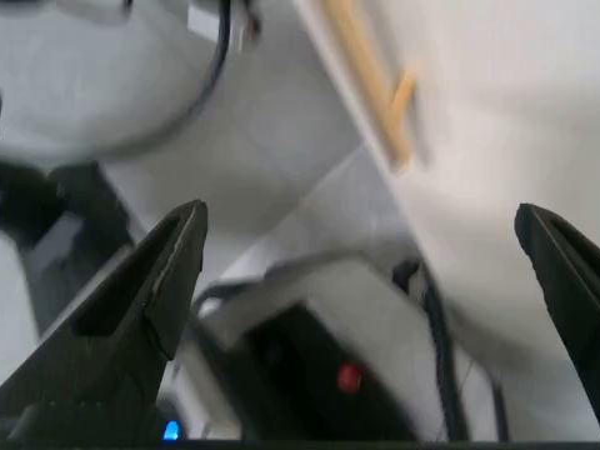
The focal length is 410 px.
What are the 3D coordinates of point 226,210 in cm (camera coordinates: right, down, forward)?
(-15.8, -3.3, 91.9)

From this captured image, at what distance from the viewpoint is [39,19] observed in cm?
55.3

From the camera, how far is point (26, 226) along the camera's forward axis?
1.833 ft

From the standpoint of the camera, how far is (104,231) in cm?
55.1

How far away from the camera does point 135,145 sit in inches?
28.69

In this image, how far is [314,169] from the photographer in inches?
37.16

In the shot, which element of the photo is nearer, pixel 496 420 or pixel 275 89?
pixel 496 420

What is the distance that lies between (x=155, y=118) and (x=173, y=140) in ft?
0.174

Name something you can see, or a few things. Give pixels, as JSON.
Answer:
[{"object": "gold handle", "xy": [368, 75]}]

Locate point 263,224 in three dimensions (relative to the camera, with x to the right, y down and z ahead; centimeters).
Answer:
(-8.5, -0.3, 99.4)

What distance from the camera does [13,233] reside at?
1.823 ft

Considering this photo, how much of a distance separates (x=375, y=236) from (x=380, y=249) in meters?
0.029

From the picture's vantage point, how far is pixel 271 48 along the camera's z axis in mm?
707

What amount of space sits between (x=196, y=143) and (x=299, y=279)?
1.042 ft

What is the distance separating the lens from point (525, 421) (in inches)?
22.81

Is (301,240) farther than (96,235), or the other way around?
(301,240)

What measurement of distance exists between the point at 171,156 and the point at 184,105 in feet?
0.343
